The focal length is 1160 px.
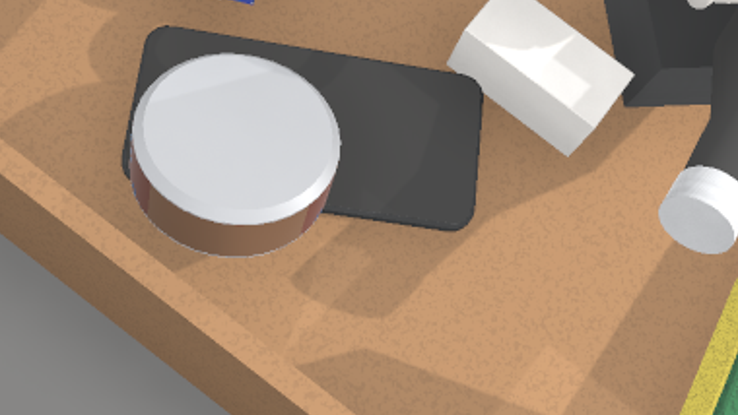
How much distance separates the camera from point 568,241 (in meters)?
0.537

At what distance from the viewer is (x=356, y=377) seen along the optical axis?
50.4cm

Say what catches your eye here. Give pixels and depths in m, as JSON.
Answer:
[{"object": "block", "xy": [538, 68], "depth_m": 0.516}]

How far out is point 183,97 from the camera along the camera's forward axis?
0.476 meters

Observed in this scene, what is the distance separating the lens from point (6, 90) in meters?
0.517

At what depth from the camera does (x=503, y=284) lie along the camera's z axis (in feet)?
1.727

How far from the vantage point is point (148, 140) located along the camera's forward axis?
462 millimetres
